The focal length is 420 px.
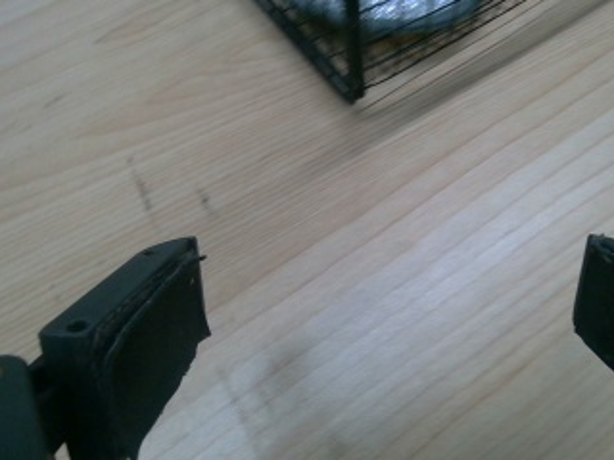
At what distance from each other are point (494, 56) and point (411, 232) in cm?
9.5

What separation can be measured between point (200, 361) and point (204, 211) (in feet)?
0.192

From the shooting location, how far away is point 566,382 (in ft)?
0.397

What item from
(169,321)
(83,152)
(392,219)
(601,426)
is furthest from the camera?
(83,152)

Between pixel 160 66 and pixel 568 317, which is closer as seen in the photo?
pixel 568 317

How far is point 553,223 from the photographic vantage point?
0.468 ft

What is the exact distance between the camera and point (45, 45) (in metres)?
0.232

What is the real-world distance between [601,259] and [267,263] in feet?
0.354

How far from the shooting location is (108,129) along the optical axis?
0.199m

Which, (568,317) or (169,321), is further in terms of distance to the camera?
(568,317)

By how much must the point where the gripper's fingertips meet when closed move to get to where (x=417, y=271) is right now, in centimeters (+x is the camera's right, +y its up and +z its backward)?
(2.0, -0.7, -3.3)

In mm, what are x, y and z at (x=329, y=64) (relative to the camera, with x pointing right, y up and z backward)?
(10, 71, -177)

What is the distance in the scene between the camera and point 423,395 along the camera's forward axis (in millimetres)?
128

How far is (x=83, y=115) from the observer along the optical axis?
206mm

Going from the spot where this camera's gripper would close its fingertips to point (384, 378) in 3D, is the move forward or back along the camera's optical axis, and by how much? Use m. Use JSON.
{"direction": "forward", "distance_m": 0.020}

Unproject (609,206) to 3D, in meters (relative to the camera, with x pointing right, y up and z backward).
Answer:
(0.110, 0.009, -0.141)

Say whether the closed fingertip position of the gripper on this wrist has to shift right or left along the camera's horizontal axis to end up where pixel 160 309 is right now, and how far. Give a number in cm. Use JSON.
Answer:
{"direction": "left", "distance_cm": 4.5}

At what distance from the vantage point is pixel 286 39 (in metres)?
0.205

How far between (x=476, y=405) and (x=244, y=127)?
14.2 centimetres

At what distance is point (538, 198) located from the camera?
0.148 m

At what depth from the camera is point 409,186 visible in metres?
0.159

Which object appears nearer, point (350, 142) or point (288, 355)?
point (288, 355)

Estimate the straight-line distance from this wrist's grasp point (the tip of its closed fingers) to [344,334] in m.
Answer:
0.040

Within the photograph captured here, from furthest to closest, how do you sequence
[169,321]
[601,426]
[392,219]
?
[392,219] > [601,426] > [169,321]

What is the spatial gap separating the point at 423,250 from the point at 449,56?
3.78 inches

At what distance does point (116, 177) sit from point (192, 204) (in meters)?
0.040

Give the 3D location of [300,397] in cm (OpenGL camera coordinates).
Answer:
(-0.2, -5.4, -13.4)
